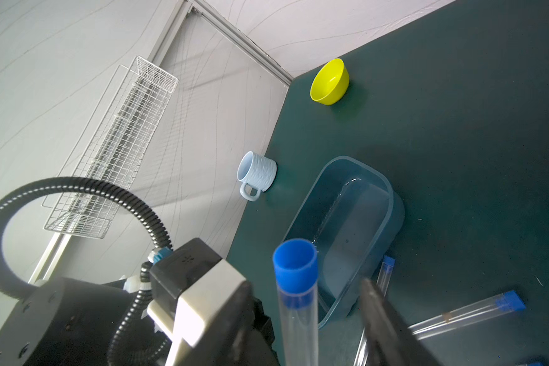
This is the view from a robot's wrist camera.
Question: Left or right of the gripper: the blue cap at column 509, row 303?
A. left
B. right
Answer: B.

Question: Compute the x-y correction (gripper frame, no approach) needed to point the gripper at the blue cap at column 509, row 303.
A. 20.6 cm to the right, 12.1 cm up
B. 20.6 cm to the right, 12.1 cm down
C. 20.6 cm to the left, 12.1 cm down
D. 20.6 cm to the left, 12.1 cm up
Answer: B.

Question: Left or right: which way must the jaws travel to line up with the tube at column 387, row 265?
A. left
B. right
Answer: B.

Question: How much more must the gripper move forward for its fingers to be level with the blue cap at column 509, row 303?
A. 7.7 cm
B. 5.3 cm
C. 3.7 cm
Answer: A.

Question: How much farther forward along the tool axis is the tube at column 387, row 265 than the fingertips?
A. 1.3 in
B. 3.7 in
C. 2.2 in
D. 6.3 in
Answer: D.

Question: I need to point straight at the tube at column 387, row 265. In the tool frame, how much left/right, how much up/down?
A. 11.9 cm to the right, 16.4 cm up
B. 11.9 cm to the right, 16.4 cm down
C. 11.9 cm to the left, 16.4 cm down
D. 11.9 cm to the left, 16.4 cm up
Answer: B.

